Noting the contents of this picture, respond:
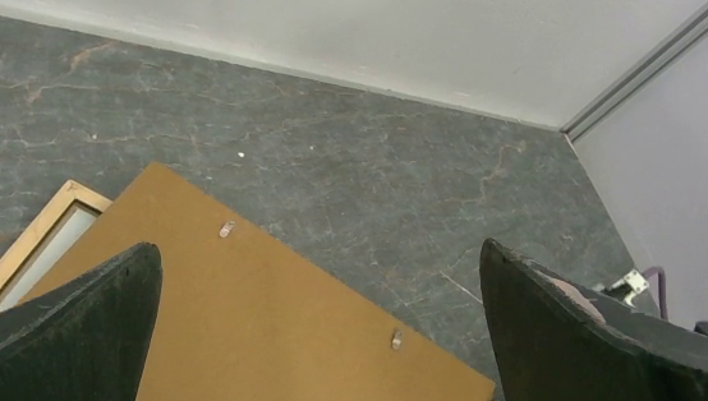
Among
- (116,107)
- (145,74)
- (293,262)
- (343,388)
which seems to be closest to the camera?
(343,388)

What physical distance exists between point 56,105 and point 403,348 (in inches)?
16.92

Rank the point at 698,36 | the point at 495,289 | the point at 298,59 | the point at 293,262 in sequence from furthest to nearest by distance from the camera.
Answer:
the point at 698,36
the point at 298,59
the point at 293,262
the point at 495,289

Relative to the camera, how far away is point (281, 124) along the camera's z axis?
685mm

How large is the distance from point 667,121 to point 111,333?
0.980m

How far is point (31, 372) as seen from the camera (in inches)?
3.17

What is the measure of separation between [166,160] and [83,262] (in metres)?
0.159

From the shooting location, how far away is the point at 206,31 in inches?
27.02

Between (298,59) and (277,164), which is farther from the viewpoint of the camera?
(298,59)

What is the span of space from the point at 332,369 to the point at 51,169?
32.4 centimetres

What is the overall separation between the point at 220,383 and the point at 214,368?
0.014 meters

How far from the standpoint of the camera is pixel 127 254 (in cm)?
12.8

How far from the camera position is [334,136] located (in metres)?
0.720

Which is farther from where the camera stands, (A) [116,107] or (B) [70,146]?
(A) [116,107]

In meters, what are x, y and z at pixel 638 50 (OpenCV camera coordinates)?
(0.460, -0.244, 0.908)

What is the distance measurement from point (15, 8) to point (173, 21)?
172 millimetres

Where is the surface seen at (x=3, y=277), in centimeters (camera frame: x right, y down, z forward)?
(-28.1, 6.2, 42.7)

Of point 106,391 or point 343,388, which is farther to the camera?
point 343,388

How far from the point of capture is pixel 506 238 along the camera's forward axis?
0.772 meters

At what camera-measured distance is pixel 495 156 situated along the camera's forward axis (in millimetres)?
872

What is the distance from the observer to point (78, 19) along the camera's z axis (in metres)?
0.618

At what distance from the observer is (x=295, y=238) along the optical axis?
59.9 centimetres

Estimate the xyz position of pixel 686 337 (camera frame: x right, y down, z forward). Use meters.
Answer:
(0.051, 0.021, 0.088)
